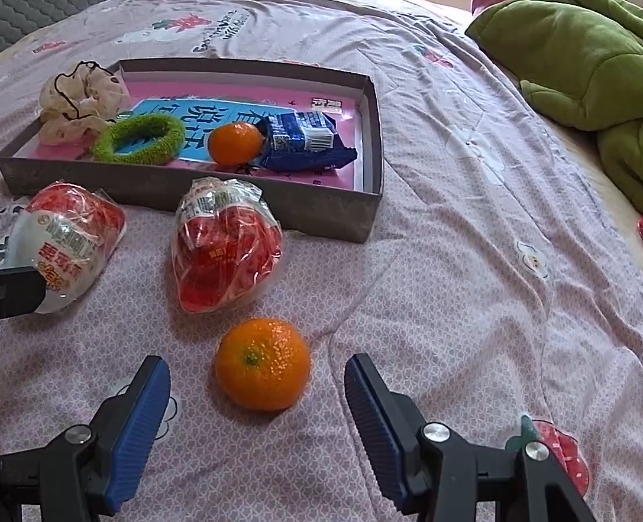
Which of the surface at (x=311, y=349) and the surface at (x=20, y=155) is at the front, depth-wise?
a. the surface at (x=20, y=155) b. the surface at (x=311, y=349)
b. the surface at (x=311, y=349)
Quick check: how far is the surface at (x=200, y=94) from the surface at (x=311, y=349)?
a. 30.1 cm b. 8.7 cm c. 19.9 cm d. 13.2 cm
a. 30.1 cm
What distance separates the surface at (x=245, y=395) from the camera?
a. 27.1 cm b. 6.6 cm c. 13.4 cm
c. 13.4 cm
